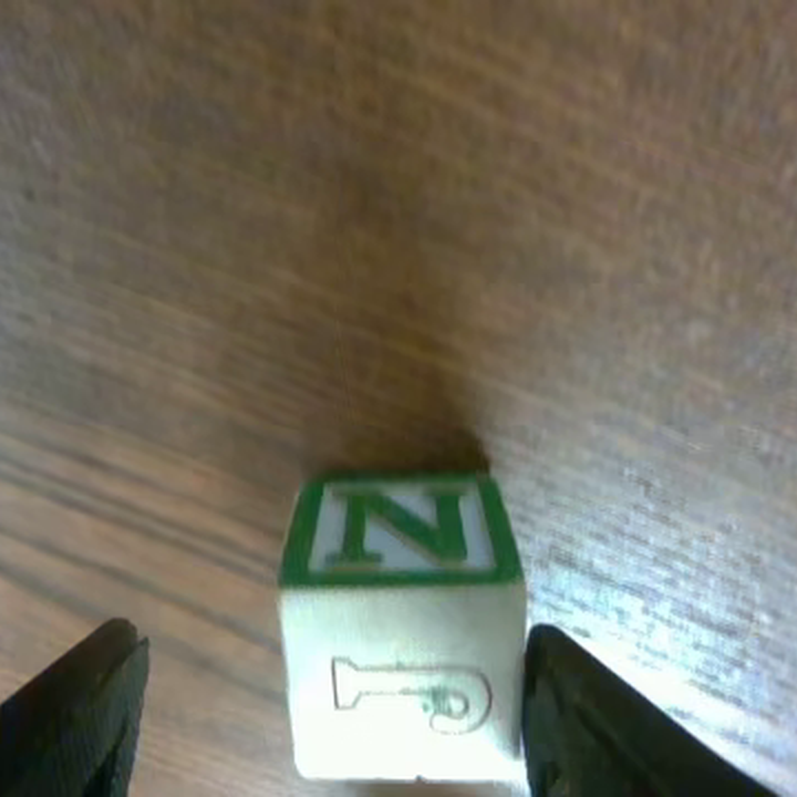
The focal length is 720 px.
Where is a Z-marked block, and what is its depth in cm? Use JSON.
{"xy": [401, 567], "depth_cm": 9.1}
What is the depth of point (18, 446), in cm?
11.4
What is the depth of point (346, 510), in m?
0.10
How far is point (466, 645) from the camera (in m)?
0.09
